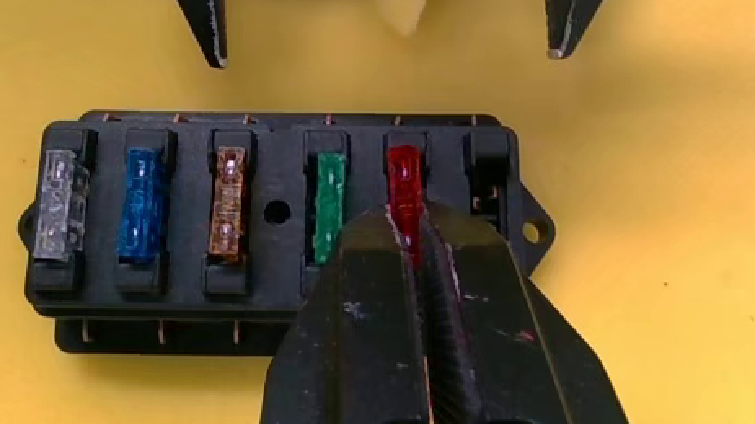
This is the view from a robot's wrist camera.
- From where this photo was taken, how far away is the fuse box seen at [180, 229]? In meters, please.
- 0.125 m
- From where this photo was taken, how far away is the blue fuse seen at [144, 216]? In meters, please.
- 0.120 m
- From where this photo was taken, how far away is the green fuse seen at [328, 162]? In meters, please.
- 0.123 m
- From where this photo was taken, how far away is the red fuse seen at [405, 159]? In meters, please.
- 0.114 m
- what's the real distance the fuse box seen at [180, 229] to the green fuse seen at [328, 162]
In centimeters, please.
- 3.2 cm
